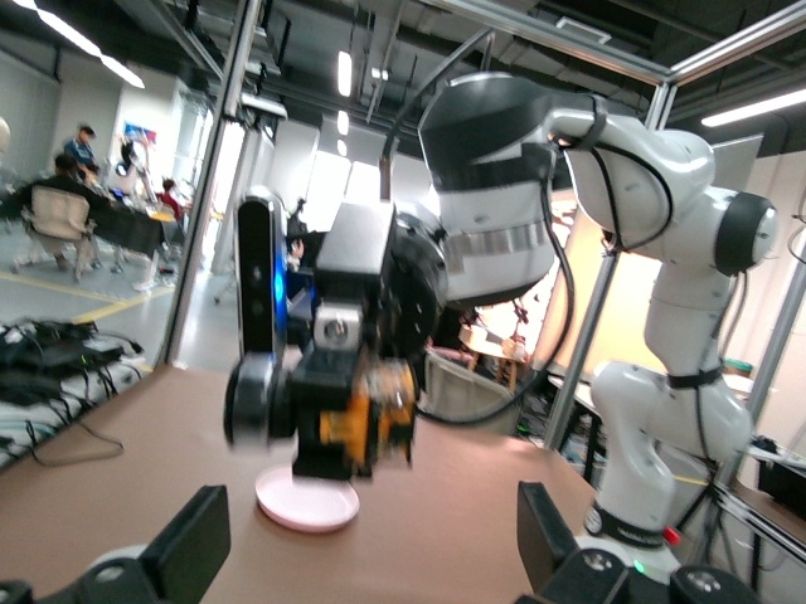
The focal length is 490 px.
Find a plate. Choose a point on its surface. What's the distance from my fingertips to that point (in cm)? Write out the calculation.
Where the fingertips would meet: pixel (376, 491), depth: about 16.4 cm
Plate: pixel (304, 503), depth: about 86.7 cm
Forward = object depth - fingertip depth = 86.7 - 16.4 = 70.3 cm
Right of the fingertips: about -17.3 cm
Down from the fingertips: about 28.8 cm
Straight-line distance = sqrt(forward^2 + right^2 + down^2) = sqrt(70.3^2 + (-17.3)^2 + 28.8^2) = 77.9 cm
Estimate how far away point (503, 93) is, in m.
0.386
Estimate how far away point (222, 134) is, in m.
1.303
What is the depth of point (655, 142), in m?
0.515
